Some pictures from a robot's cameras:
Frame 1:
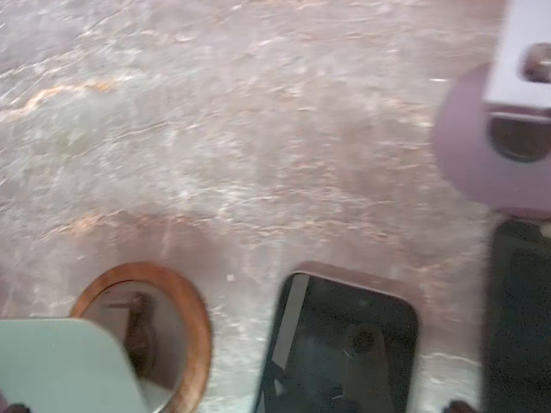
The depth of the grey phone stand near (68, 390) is 17.1 cm.
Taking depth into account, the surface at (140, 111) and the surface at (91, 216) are 7.7 cm apart.
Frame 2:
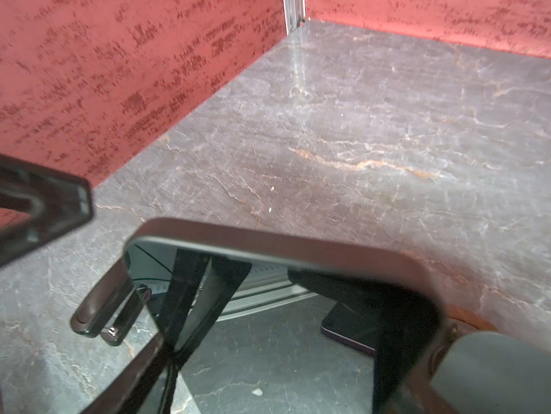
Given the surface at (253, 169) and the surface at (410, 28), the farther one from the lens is the surface at (410, 28).
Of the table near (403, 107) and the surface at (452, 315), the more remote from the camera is the table near (403, 107).
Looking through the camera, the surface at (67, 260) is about 29.3 cm away.
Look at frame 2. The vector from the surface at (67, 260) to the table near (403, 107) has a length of 48.9 cm.
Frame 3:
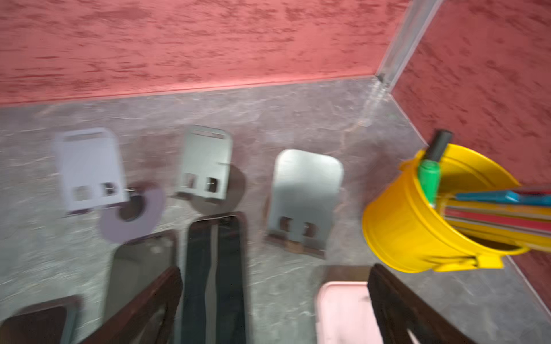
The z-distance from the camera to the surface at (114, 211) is 26.6 cm.
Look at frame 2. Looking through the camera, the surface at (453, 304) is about 20.2 cm away.
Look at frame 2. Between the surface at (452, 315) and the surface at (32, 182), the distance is 26.2 cm.
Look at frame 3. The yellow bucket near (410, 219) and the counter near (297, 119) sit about 24.4 cm from each other.
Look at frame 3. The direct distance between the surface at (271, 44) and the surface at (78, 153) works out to 34.5 cm.
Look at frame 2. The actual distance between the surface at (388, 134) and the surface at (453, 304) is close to 19.4 cm.
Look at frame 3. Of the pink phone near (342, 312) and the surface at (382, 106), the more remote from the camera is the surface at (382, 106).
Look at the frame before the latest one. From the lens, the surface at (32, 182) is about 6.8 cm away.
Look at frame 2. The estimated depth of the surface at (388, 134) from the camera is 30.6 cm.
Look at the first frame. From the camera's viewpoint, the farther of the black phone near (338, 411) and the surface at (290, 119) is the surface at (290, 119).
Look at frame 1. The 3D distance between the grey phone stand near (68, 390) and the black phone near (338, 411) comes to 12.2 cm.
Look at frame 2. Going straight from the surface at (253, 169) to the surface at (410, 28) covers 39.1 cm.
